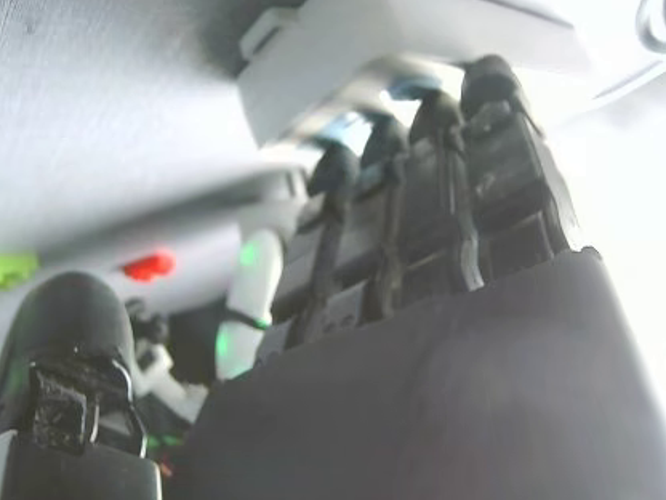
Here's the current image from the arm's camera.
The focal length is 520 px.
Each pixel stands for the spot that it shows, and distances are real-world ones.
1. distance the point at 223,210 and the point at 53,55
0.206 m
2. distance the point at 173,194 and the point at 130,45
0.138 m
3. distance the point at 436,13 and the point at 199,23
0.067 m
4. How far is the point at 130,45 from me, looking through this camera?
0.139 m
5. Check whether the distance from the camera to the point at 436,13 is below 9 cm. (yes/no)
no
